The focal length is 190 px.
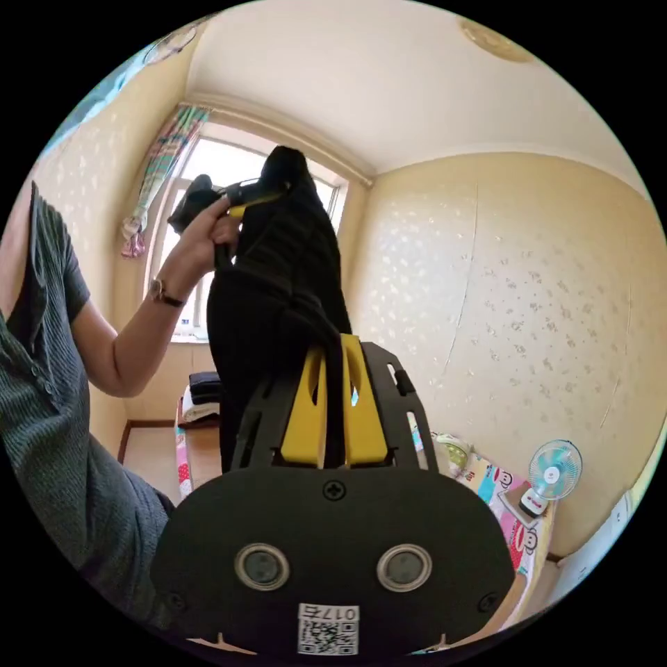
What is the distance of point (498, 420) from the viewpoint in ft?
3.199

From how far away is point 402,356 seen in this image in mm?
1635

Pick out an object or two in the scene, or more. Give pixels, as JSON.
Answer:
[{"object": "small fan", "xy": [553, 475]}, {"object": "black pants", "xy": [278, 278]}]

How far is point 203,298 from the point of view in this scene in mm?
1500
